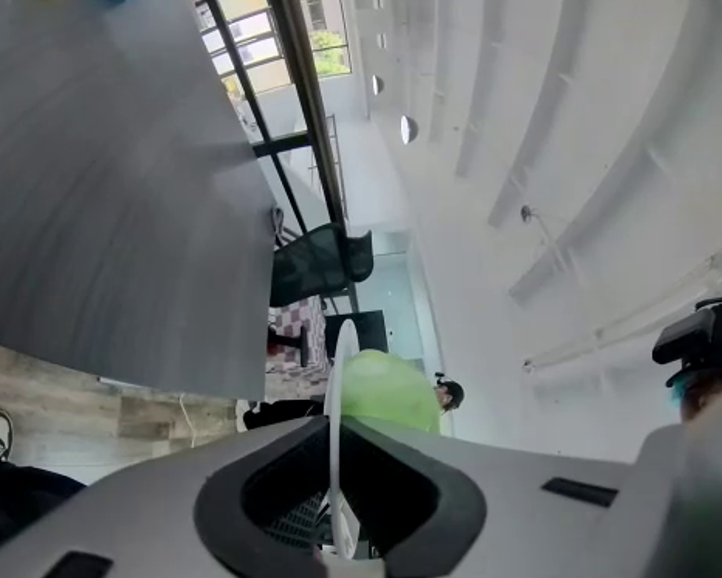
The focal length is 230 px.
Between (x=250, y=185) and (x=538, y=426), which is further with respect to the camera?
(x=538, y=426)

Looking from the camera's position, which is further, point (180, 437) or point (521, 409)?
point (521, 409)

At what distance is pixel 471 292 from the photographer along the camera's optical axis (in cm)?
369.7

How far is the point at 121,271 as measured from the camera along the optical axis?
21.6 cm

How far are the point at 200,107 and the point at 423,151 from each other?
4.989 metres

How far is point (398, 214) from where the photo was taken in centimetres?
433.0

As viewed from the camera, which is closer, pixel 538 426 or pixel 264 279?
pixel 264 279

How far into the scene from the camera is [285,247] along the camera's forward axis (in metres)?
0.940

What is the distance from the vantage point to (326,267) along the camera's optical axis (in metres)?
1.106

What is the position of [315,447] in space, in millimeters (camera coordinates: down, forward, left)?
(66, 85, 18)

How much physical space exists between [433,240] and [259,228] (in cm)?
378.1

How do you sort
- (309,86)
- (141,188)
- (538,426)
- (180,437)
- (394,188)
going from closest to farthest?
(141,188)
(309,86)
(180,437)
(538,426)
(394,188)

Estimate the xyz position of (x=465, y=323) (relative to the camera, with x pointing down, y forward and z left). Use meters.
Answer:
(0.534, 3.622, -1.690)

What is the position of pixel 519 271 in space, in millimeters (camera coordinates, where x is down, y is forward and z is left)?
(-252, 2933, -2176)

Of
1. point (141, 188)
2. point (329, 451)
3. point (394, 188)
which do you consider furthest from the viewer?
point (394, 188)

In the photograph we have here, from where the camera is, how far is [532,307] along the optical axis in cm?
272.1

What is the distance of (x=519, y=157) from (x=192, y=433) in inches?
160.41

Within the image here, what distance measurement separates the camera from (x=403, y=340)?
13.205 feet

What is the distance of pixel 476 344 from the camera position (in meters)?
3.432

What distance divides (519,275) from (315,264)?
9.941 ft

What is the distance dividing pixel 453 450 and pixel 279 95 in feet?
19.714

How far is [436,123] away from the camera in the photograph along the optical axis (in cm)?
385.8

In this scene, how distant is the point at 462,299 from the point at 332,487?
157.96 inches
